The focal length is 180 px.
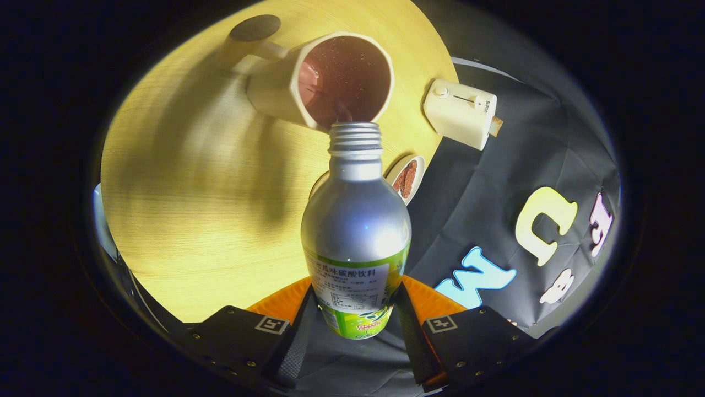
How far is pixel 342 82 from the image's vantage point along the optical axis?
0.14m

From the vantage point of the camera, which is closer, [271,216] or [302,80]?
[302,80]

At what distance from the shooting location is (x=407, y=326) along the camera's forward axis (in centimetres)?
8.6

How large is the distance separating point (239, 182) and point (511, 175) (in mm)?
807

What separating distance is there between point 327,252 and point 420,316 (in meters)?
0.07

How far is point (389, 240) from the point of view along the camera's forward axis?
0.272 feet

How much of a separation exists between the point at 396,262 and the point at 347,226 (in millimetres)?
37

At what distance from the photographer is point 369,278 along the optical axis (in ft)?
0.29

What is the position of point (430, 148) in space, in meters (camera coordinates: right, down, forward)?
(0.242, -0.216, 0.536)

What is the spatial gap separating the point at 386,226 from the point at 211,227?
21.5 centimetres

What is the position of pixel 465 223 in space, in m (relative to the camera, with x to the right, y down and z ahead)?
(0.414, 0.079, 0.604)

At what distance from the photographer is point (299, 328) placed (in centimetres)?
7.2

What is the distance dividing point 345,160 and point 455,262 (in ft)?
2.38

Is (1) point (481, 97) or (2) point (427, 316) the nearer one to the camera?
(2) point (427, 316)

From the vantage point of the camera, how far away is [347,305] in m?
0.10

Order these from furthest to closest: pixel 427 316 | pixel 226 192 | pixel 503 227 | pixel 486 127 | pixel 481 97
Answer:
pixel 503 227, pixel 486 127, pixel 481 97, pixel 226 192, pixel 427 316

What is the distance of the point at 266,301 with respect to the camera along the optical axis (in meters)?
0.09

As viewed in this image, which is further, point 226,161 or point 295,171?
point 295,171

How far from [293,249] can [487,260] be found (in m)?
0.69

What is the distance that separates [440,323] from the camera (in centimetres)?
6.4

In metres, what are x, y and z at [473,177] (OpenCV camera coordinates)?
(0.445, -0.123, 0.588)

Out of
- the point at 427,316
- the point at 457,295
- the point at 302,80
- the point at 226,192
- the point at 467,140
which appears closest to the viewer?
the point at 427,316

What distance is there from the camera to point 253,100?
0.12 m
